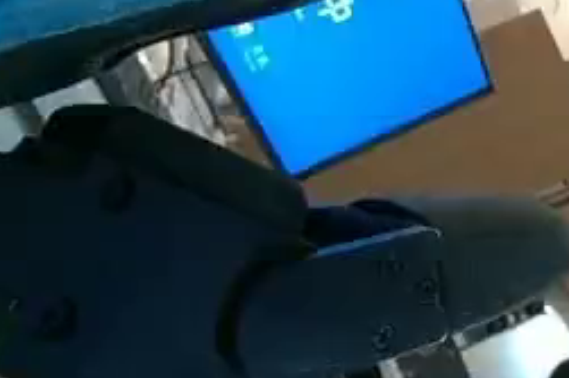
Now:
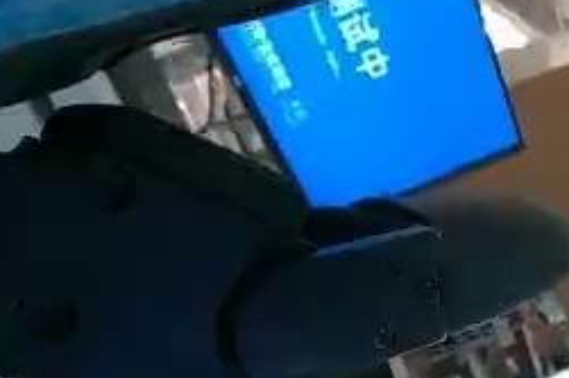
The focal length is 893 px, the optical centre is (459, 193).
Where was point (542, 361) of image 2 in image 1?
[515, 308]
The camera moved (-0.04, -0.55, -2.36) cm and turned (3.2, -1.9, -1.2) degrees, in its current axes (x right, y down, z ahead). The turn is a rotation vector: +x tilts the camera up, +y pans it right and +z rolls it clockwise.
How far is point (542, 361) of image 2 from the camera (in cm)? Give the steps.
Same point in image 1: (515, 308)
Lens distortion: small
Without the rotation = (515, 308) rotated by (-3.2, 1.9, 1.2) degrees = (542, 361)
Disparity in x = 542 - 542 = 0 px, too small to triangulate
Depth by eye ~ 378.7 cm
